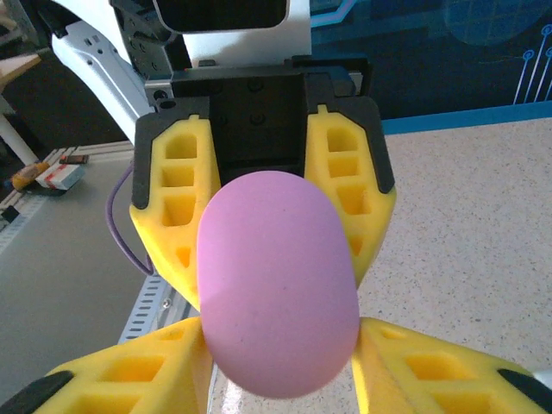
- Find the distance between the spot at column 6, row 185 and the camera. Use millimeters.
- It's 819 millimeters away.
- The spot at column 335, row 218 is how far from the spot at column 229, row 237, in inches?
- They're about 1.1 inches apart.
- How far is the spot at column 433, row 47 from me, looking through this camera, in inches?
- Depth: 24.4 inches.
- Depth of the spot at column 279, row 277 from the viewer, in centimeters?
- Approximately 8.3 centimeters.
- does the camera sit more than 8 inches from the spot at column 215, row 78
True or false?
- false
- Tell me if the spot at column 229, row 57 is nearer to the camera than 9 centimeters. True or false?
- false
